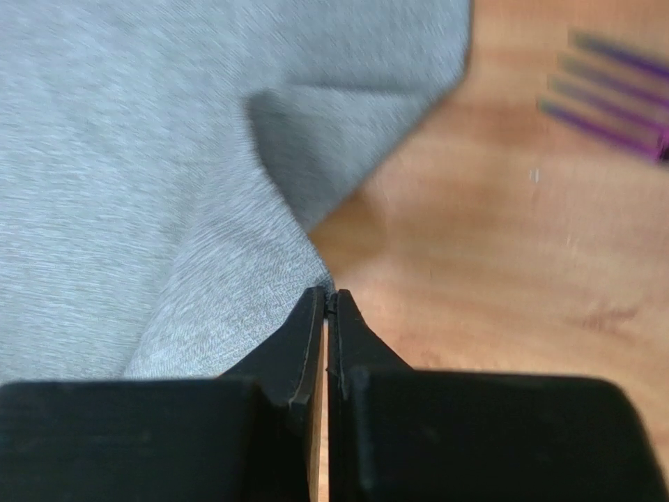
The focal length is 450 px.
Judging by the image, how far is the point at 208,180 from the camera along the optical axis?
195 mm

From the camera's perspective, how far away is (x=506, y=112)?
15.5 centimetres

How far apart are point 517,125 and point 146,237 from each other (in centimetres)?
17.1

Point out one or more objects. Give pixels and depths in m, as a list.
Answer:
- fork (658,104): 0.142 m

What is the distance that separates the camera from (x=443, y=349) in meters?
0.187

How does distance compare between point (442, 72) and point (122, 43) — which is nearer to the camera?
point (442, 72)

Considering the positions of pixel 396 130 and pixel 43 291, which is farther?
pixel 43 291

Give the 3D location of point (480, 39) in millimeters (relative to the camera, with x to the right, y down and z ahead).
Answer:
(49, -71, 151)

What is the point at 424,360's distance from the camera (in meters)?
0.192

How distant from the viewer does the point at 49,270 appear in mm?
245

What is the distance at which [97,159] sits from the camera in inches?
8.40

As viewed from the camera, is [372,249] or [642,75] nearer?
[642,75]

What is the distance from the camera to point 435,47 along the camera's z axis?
156mm

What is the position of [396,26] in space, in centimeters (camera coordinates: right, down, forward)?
(2.2, -7.9, 15.8)

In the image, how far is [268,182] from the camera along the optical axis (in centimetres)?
17.3

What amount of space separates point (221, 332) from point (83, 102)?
0.126 meters

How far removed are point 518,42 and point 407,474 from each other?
155mm

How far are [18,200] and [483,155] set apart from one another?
0.777 ft
